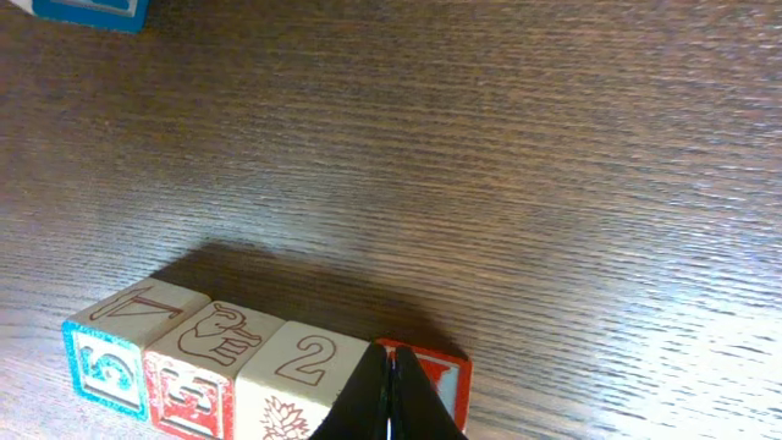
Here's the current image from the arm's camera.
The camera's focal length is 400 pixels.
Find a blue-edged block and give the pixel. If something is missing from the image, reply "absent". Answer: (105, 359)
